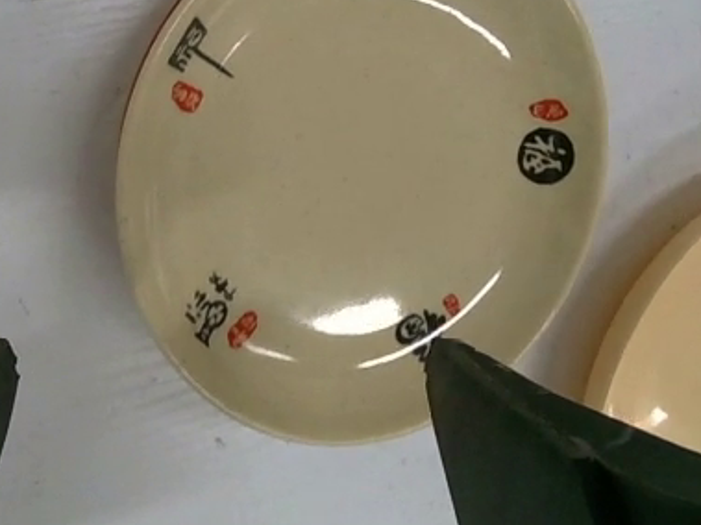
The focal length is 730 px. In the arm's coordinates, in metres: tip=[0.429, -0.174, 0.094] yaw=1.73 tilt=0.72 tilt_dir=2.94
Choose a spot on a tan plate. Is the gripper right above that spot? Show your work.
Tan plate: at (363, 143)
Spot straight below the gripper: (173, 301)
Error right in the picture ≈ 0.059 m
Error up in the picture ≈ 0.039 m
Picture right, in the arm's axes = (cos(yaw), sin(yaw)) = (cos(1.73), sin(1.73)) = (-0.159, 0.987)
Picture up, in the arm's axes = (-sin(yaw), cos(yaw)) = (-0.987, -0.159)
Move = error right × picture right + error up × picture up = 0.059 × (-0.159, 0.987) + 0.039 × (-0.987, -0.159) = (-0.048, 0.052) m
Goal = tip + move = (0.429, -0.174) + (-0.048, 0.052) = (0.381, -0.122) m
Length of the move = √((-0.048)² + 0.052²) = 0.071 m
Lined up (within 0.02 m)? 0.071 ≥ 0.02, so no
